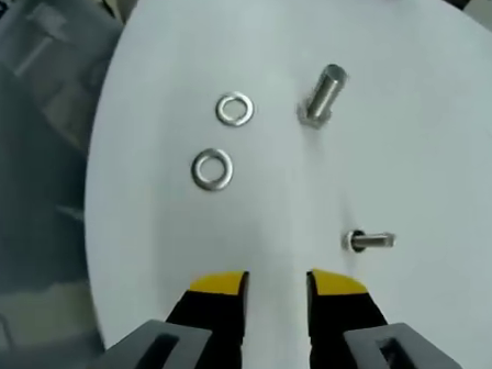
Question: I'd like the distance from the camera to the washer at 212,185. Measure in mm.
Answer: 185 mm

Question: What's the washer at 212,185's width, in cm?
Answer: 3.4 cm

